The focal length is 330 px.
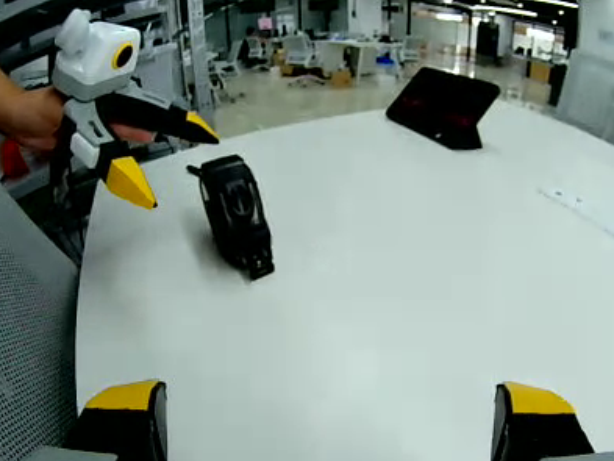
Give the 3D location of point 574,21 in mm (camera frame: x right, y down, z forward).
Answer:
(4630, -3708, 3475)

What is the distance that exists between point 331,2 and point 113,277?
20.177 feet

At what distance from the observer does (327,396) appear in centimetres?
19.0

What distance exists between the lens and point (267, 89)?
420.2 centimetres

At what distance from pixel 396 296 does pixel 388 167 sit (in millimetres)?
241

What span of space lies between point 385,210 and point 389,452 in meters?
0.259

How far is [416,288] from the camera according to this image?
261 millimetres

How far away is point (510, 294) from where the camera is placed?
0.243m

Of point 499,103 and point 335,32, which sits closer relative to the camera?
point 499,103

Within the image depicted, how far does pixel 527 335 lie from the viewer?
0.677 feet

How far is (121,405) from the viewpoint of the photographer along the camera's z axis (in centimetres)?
8.7

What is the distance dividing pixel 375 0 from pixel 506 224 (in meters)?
5.991

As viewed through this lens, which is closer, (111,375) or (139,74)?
(111,375)

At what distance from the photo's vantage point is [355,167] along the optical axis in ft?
1.484

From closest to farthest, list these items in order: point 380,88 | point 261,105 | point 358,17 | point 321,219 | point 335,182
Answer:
point 321,219 < point 335,182 < point 261,105 < point 380,88 < point 358,17

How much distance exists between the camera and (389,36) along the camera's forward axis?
15.588 ft

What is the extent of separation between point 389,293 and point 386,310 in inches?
0.74

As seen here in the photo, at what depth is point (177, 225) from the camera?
360 millimetres

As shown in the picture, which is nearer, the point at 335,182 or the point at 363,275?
the point at 363,275

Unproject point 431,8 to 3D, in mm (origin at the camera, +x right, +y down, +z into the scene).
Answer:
(2138, -3932, 4574)

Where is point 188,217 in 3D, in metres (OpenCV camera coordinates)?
(-0.140, -0.014, 0.372)

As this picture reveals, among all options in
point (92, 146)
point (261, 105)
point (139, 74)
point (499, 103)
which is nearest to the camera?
point (92, 146)

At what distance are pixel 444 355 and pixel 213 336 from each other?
168 mm
